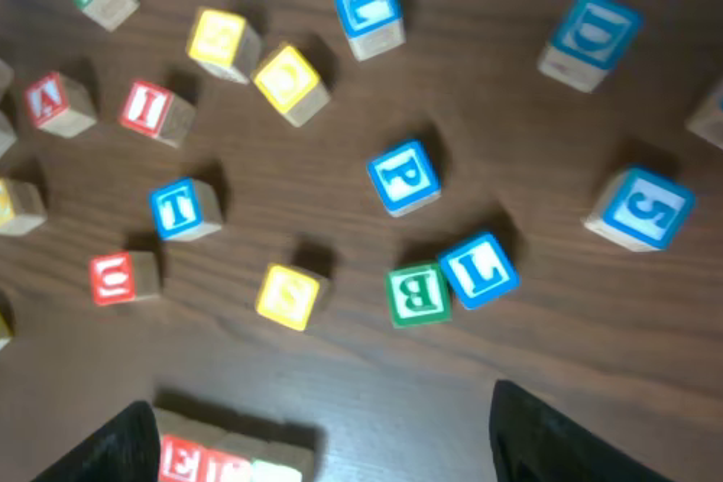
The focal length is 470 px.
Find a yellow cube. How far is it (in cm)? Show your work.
Position in the image: (287, 301)
Endpoints: (278, 322), (297, 270)
Span in pixels = √((297 - 278)² + (322 - 270)²) = 55 px
Actual span ≈ 3.1 cm
Distance from the camera = focal length × actual span / span in pixels = 470 × 3.1 / 55 = 26.5 cm
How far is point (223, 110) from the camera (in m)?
0.31
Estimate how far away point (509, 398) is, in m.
0.08
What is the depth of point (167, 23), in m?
0.33
